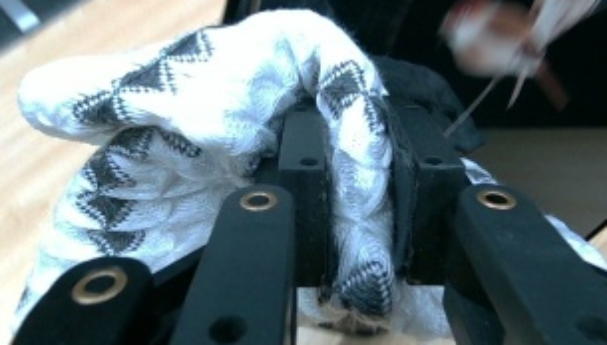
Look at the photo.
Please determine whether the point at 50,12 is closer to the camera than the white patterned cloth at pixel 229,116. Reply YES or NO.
NO.
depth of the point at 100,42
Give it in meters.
I'd say 0.387 meters.
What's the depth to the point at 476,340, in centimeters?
I'd estimate 7.1 centimeters.
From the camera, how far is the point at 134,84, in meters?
Depth: 0.087 meters.
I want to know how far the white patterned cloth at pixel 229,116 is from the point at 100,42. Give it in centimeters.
It comes to 35.7 centimeters.
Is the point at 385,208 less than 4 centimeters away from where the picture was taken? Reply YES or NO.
NO.
